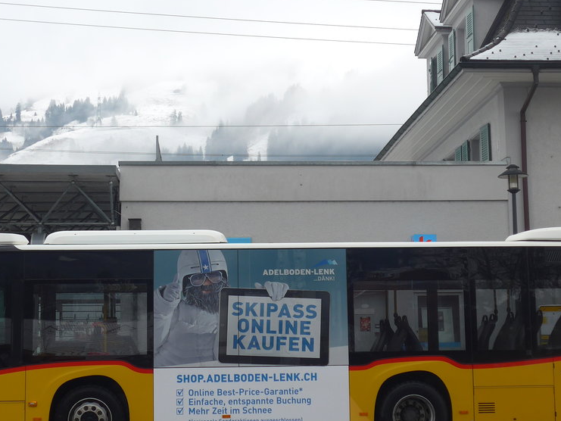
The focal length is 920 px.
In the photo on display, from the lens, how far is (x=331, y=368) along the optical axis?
12537mm

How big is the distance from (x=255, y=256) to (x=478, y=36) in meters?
11.7

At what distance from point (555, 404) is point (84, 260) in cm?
673

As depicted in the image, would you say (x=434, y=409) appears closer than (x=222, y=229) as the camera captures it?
Yes

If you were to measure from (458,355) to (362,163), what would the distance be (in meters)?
7.43

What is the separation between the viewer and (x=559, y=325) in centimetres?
1287

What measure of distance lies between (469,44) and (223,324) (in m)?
12.9

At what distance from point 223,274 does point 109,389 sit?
2185mm

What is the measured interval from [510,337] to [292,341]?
302cm

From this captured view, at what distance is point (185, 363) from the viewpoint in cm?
1240

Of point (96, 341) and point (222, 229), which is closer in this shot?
point (96, 341)

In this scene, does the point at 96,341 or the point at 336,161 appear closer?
the point at 96,341

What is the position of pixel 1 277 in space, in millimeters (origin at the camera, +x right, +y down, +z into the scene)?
(-3804, 913, 12438)

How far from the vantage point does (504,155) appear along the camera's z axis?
65.9ft

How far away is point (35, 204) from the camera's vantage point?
22.8 meters

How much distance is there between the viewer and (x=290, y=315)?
1265cm

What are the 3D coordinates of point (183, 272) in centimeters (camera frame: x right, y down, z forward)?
(-134, 85, 1267)

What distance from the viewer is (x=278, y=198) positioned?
19705 mm

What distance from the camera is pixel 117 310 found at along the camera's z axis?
12.4 metres

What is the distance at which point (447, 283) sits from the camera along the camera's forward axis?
42.1 feet

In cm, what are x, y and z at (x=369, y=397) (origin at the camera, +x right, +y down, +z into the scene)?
(121, 254, 1252)
